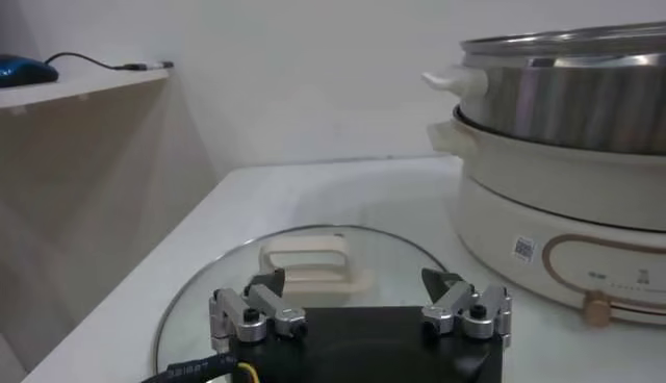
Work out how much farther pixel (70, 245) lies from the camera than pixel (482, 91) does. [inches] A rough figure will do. Approx. 21 in.
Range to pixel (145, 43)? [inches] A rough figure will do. Approx. 25 in.
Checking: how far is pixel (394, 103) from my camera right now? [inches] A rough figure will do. Approx. 26 in.
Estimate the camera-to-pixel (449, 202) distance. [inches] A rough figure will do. Approx. 20 in.
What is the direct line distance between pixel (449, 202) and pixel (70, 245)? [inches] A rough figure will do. Approx. 36 in.
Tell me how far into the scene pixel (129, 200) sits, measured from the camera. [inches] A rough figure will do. Approx. 31 in.
